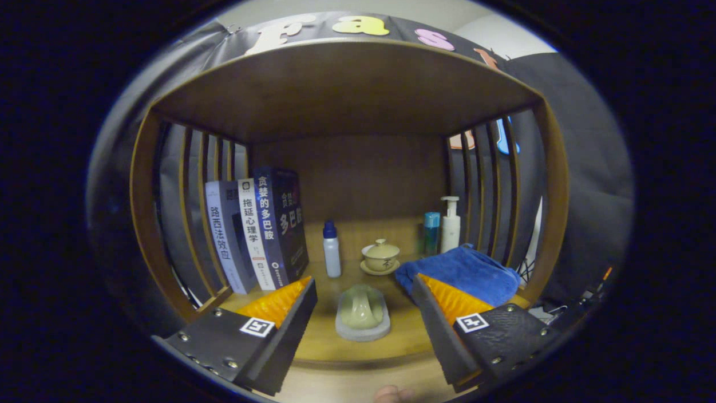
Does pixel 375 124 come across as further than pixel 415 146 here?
No

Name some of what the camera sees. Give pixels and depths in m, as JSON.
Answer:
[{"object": "saucer", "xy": [380, 271], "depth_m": 0.364}, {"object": "white pump bottle", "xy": [450, 224], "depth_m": 0.396}, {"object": "wooden countertop", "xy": [326, 344], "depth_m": 0.170}, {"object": "folded blue towel", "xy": [463, 272], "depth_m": 0.246}, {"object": "blue cap", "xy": [329, 232], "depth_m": 0.365}]

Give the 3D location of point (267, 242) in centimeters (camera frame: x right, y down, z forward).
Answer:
(-15.8, 8.0, 29.2)

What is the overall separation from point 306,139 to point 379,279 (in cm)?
41.1

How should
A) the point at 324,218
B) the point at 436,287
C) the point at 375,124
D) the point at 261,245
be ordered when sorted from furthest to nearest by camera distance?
the point at 324,218, the point at 375,124, the point at 261,245, the point at 436,287

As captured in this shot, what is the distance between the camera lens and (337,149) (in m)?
0.449

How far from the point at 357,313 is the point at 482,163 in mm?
395

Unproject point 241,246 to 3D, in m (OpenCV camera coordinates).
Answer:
(-0.220, 0.094, 0.294)

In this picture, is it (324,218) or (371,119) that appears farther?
(324,218)

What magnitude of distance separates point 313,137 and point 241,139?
0.183 metres

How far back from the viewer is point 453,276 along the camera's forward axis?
0.243 metres

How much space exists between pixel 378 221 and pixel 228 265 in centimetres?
36.3

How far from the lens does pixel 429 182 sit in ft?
1.547

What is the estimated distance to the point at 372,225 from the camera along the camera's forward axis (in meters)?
0.470

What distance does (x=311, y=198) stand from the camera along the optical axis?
455 mm

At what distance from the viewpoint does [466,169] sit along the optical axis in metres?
0.383

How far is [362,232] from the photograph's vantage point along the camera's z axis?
469 millimetres

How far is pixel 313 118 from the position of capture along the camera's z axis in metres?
0.316
